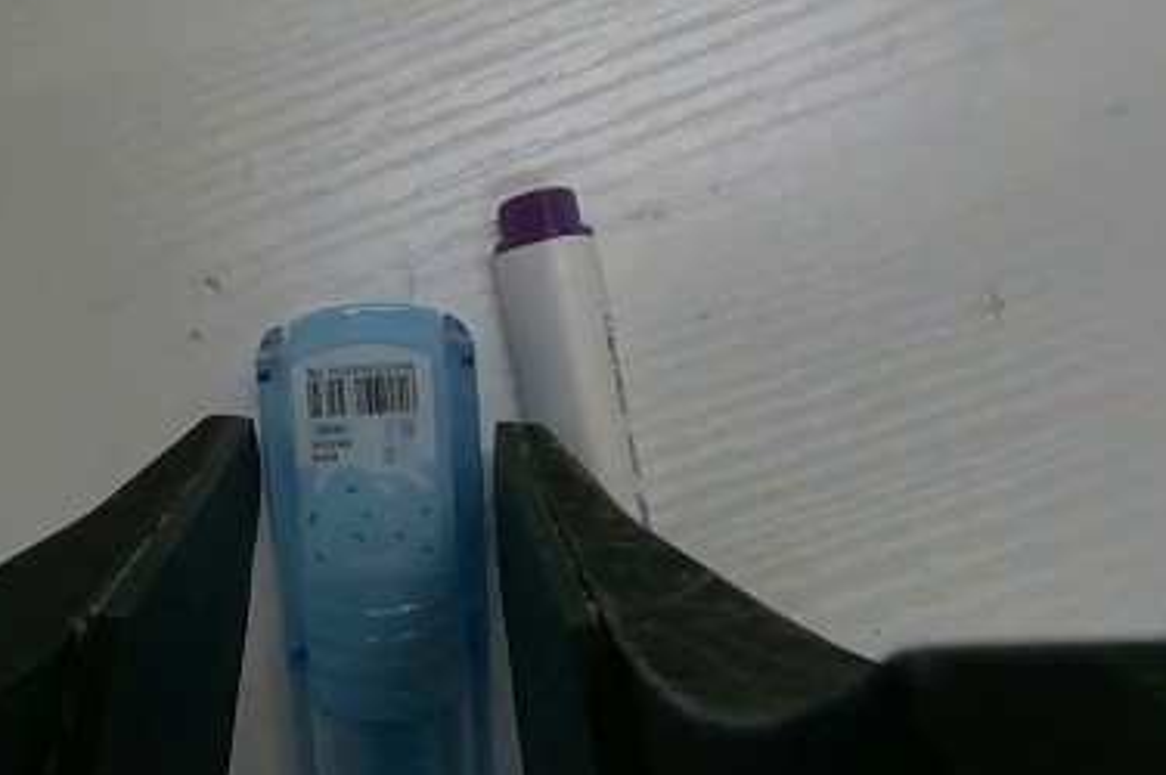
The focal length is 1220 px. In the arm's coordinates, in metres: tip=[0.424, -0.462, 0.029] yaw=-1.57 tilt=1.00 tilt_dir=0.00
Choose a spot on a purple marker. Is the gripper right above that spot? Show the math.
Purple marker: at (556, 317)
Where the gripper would land: (370, 444)
Gap right in the image ≈ 0.024 m
Gap up in the image ≈ 0.016 m
Image right, in the arm's axes = (cos(yaw), sin(yaw)) = (cos(-1.57), sin(-1.57)) = (0.001, -1.000)
Image up, in the arm's axes = (-sin(yaw), cos(yaw)) = (1.000, 0.001)
Move = gap right × image right + gap up × image up = 0.024 × (0.001, -1.000) + 0.016 × (1.000, 0.001) = (0.016, -0.024) m
Goal = tip + move = (0.424, -0.462) + (0.016, -0.024) = (0.440, -0.486) m
Length of the move = √(0.016² + (-0.024)²) = 0.029 m
Lined up (within 0.02 m)? 0.029 ≥ 0.02, so no
